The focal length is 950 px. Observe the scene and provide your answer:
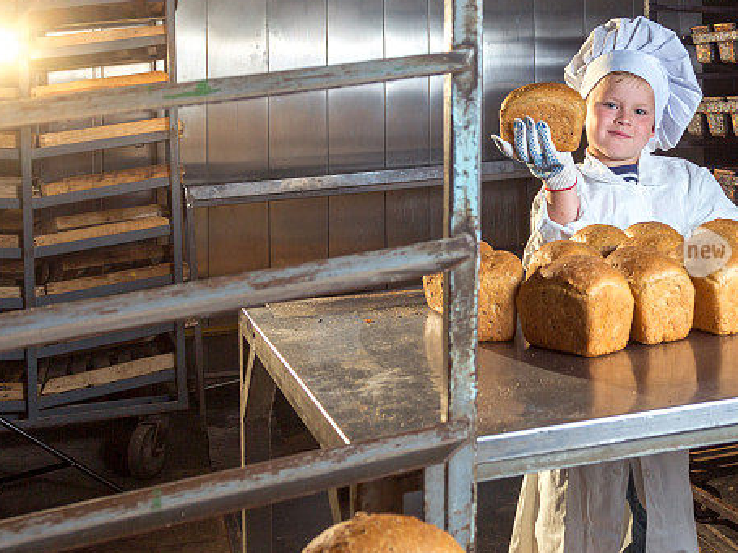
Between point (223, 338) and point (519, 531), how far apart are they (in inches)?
152

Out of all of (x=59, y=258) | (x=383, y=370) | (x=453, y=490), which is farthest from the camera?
(x=59, y=258)

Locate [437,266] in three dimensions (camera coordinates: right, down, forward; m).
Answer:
(0.08, -0.01, 1.14)

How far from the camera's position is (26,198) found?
12.1 feet

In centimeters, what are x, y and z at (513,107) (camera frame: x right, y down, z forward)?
(37, -43, 240)

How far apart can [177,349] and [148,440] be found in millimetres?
388

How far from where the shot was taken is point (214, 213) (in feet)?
19.6

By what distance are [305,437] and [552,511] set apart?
2.41 m

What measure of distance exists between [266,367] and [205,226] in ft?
13.7

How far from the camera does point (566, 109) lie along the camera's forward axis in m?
2.32

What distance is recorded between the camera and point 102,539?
1.07 metres

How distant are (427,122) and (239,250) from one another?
151 centimetres

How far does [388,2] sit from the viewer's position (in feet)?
20.4

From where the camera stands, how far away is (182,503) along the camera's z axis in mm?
1068

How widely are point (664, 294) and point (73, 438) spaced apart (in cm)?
331

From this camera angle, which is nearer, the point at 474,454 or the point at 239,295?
the point at 239,295

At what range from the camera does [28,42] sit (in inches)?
146

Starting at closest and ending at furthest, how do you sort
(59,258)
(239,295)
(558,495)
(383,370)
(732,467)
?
(239,295)
(383,370)
(558,495)
(732,467)
(59,258)

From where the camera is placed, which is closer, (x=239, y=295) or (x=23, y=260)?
(x=239, y=295)

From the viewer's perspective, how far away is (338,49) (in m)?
6.17

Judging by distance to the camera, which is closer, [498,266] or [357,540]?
[357,540]

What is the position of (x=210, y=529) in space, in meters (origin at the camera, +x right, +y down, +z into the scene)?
(-0.57, 0.91, 3.46)

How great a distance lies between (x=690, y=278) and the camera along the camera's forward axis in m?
1.82
